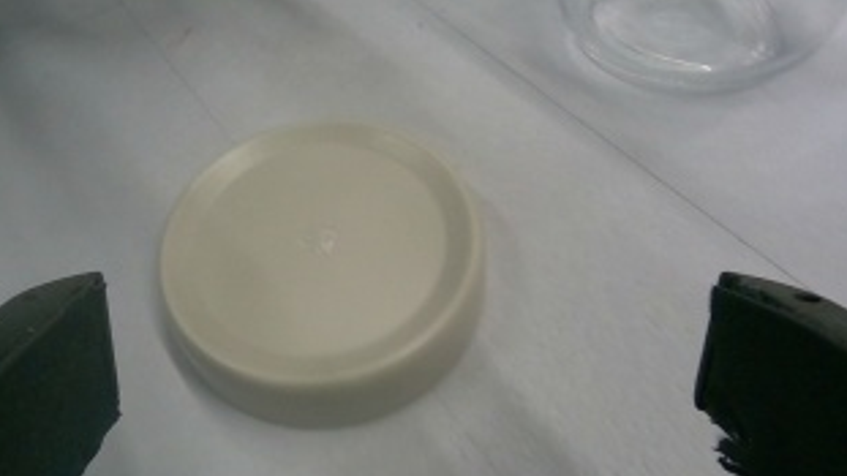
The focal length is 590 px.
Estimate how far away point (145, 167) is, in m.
0.19
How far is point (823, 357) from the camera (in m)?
0.07
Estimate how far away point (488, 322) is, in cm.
15.2
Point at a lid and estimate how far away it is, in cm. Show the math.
Location: (320, 265)
Edges: (162, 276), (483, 276)
Apparent size = 483 - 162 = 321 px
Physical size ~ 7.7 cm
Distance from the camera = focal length * physical size / apparent size = 590 * 7.7 / 321 = 14.2 cm
